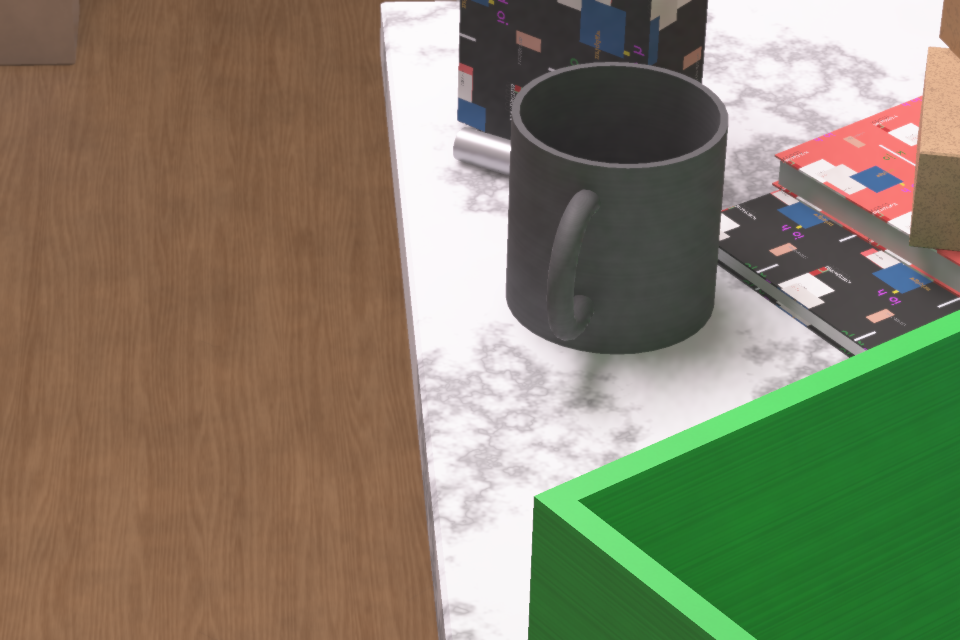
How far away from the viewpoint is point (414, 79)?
1.33 metres

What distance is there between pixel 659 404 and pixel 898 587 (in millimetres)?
326

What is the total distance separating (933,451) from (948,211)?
39.4 cm

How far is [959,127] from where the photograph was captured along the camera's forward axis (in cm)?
117.3

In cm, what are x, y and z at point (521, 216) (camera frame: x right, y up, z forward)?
(1.6, 3.9, 114.6)

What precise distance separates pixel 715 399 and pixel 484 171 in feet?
0.61

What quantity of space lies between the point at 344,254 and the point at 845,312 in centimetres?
153.9

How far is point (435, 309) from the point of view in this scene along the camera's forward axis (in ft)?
3.86

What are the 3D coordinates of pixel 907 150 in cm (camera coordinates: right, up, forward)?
(17.5, 6.9, 124.3)

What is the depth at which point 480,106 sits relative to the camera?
128.9 centimetres

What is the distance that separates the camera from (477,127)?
4.250 ft

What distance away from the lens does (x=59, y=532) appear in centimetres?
233.3

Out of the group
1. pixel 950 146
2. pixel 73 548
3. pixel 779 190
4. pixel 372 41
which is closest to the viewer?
pixel 950 146

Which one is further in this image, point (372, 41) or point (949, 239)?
point (372, 41)

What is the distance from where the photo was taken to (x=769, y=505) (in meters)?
0.75

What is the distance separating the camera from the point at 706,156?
3.685 feet

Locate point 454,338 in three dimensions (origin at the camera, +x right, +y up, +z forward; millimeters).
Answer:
(-10, -7, 1161)

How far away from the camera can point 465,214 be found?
48.73 inches

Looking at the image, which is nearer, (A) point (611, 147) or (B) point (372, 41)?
(A) point (611, 147)

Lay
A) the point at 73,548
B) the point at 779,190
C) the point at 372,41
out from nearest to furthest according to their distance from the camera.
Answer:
the point at 779,190, the point at 73,548, the point at 372,41

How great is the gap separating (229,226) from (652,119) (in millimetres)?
1559

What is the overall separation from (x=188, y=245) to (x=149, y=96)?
27.7 centimetres
